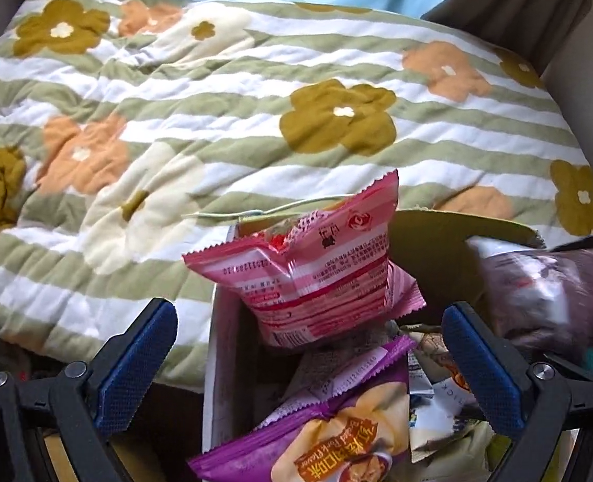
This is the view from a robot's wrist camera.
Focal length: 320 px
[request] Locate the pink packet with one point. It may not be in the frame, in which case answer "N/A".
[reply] (x=321, y=273)
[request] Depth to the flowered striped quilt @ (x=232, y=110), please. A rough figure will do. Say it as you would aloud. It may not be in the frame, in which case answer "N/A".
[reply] Seventy-three centimetres.
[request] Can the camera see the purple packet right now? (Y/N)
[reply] Y.
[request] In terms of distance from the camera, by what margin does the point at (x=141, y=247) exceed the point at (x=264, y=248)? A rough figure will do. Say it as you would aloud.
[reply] Thirty-nine centimetres.
